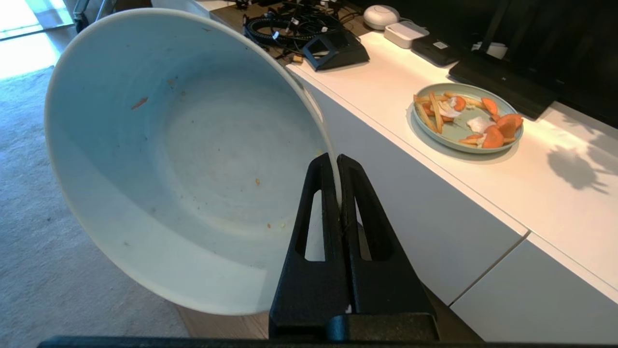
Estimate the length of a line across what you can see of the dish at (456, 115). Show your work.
True span: about 19.9 cm
Edges: (413, 101), (521, 136)
Apparent span = sqrt((521 - 413)^2 + (136 - 101)^2) = 114 px
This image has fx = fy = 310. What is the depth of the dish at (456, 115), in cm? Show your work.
Depth = focal length * true span / apparent span = 310 * 19.9 / 114 = 54.1 cm
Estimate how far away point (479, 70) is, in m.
0.696
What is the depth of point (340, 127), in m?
0.669
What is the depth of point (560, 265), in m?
0.421
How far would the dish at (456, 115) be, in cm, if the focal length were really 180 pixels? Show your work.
Depth = focal length * true span / apparent span = 180 * 19.9 / 114 = 31.4 cm
